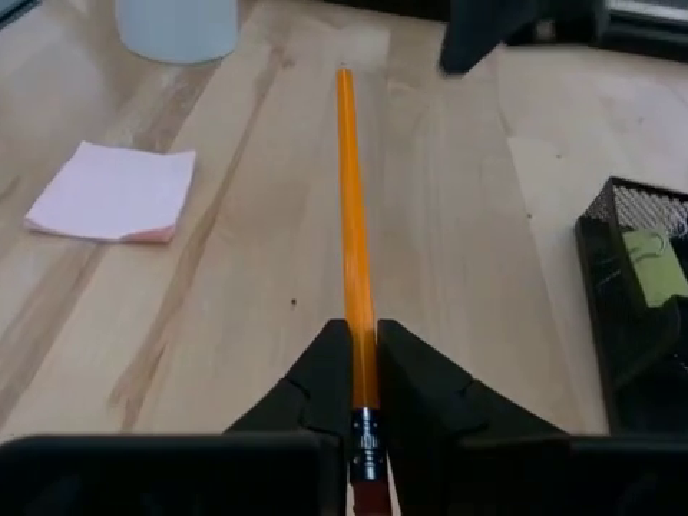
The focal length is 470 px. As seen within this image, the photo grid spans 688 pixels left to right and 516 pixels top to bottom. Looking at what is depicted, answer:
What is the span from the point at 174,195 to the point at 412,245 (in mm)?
139

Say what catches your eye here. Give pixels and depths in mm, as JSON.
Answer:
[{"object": "metal ferrule", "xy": [367, 446], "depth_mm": 81}]

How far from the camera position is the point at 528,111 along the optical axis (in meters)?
0.40

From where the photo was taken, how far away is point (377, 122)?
351 millimetres

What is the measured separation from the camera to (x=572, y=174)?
13.48 inches

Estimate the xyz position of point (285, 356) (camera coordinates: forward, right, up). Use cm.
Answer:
(20.9, -2.7, -4.4)

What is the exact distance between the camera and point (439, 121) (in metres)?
0.36

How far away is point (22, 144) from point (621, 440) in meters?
0.34

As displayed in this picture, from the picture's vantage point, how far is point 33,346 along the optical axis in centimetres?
19.1

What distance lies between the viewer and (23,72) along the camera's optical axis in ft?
1.08

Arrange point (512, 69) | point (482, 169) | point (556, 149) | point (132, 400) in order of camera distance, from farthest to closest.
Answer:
point (512, 69)
point (556, 149)
point (482, 169)
point (132, 400)

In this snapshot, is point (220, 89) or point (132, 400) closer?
point (132, 400)

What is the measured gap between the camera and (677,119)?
425mm

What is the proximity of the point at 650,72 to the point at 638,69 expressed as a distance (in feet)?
0.04

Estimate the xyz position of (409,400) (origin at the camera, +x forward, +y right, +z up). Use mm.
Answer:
(75, 10, -23)

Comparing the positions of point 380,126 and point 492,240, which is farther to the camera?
point 380,126

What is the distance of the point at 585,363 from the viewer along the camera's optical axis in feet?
0.76

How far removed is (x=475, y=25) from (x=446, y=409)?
0.679ft
